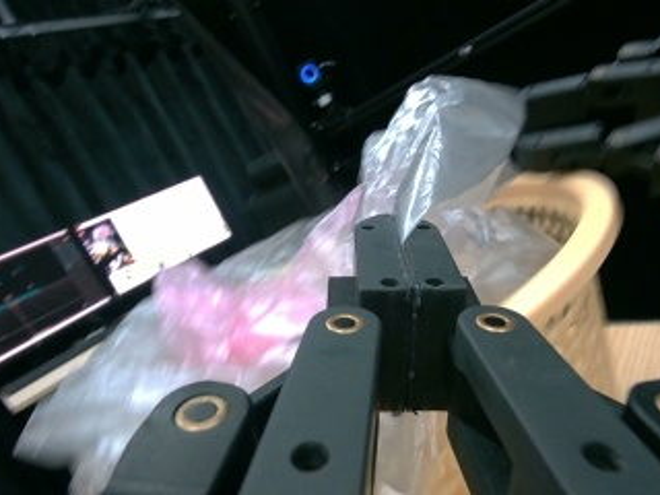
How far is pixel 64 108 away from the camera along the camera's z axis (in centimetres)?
203.5

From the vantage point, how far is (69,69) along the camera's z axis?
206.6 cm

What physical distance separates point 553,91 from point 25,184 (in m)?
2.150

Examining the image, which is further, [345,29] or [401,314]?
[345,29]

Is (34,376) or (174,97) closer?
(34,376)

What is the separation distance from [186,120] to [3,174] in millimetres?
867

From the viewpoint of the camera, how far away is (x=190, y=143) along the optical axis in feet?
7.866

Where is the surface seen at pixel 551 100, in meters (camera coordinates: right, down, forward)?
(0.124, -0.083, 0.242)

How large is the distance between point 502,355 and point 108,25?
2.570 meters

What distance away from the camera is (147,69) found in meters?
2.307

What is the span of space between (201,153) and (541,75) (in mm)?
1828

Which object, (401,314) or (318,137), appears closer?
(401,314)

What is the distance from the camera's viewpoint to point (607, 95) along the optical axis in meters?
0.238

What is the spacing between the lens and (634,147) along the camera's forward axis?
20.1cm

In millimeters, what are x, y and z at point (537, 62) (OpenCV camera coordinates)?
(497, -442, 1038)

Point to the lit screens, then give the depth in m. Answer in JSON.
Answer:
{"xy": [75, 273], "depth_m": 1.826}

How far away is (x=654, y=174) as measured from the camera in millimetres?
197

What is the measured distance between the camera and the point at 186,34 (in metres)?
2.395
